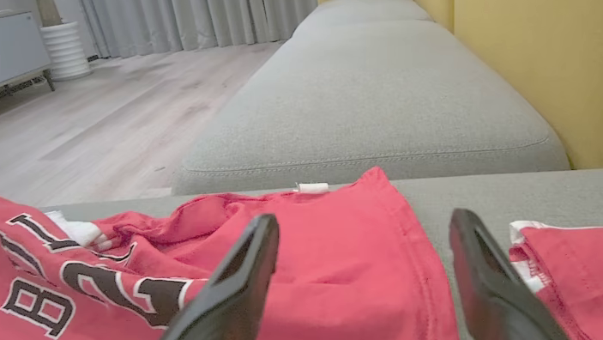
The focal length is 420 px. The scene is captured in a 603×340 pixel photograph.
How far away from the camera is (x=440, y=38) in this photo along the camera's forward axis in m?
1.08

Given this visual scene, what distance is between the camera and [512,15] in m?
0.81

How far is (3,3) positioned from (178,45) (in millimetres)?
1196

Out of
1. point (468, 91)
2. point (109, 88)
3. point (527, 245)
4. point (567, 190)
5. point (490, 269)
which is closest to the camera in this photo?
point (490, 269)

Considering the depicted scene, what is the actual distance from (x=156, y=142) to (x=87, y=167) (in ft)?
0.84

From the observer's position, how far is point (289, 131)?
61.5 cm

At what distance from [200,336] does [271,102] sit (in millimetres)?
661

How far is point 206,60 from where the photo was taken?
3.25 meters

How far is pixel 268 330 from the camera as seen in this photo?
0.21 metres

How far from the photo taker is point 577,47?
21.09 inches

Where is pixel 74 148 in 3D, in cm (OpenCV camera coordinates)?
(-90.5, -8.0, 183.4)

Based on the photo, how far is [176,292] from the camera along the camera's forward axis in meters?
0.23

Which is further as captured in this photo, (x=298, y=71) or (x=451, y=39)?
(x=451, y=39)

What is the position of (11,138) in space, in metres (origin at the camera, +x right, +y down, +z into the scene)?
(-1.309, -0.138, 2.099)

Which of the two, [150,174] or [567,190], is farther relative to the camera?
[150,174]

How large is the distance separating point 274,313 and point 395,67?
691 millimetres

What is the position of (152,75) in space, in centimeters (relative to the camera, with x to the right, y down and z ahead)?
(-98.1, -62.5, 301.2)

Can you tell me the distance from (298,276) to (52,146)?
1.93m

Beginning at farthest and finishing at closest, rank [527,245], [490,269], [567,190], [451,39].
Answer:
1. [451,39]
2. [567,190]
3. [527,245]
4. [490,269]

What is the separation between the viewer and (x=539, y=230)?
0.23 meters

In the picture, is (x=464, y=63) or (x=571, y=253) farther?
(x=464, y=63)

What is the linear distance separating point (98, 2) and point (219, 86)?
192.9 centimetres

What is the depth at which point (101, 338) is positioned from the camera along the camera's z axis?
0.815ft
